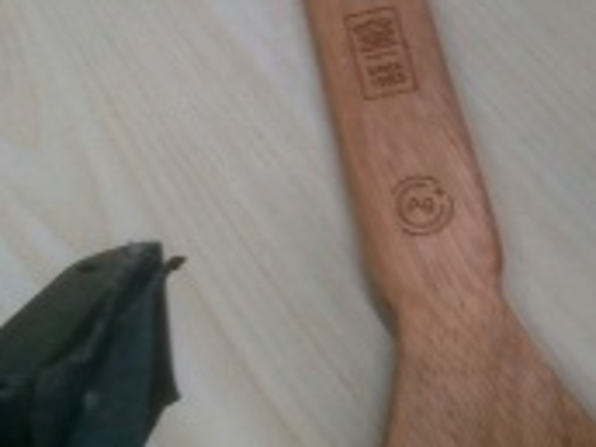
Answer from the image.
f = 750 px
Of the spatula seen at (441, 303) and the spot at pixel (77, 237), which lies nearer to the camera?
I'd say the spatula seen at (441, 303).
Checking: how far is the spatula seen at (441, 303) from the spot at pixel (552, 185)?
approx 3.6 cm
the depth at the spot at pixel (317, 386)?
About 13.7 cm.
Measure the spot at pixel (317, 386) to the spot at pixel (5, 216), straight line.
About 7.2 cm apart.
